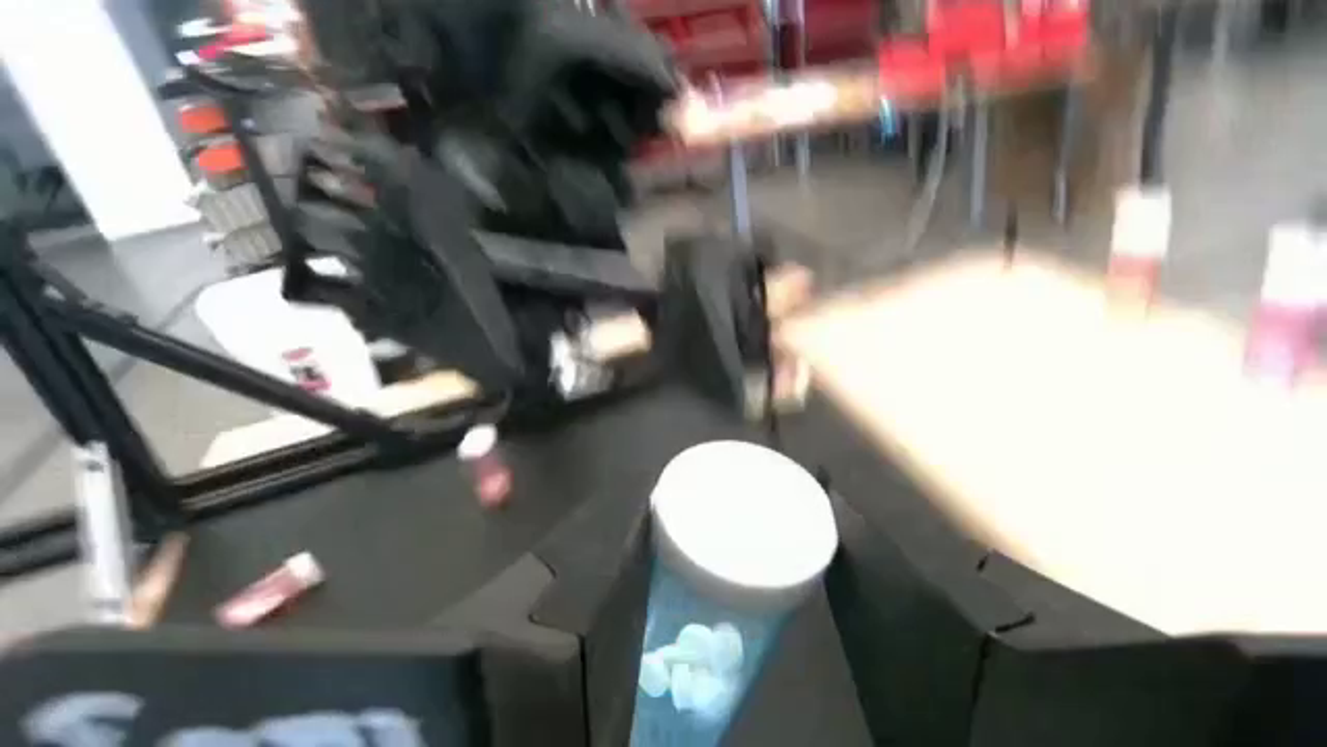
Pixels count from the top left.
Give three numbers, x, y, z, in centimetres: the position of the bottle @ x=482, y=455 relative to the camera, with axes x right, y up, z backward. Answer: -15.4, -6.5, -55.9
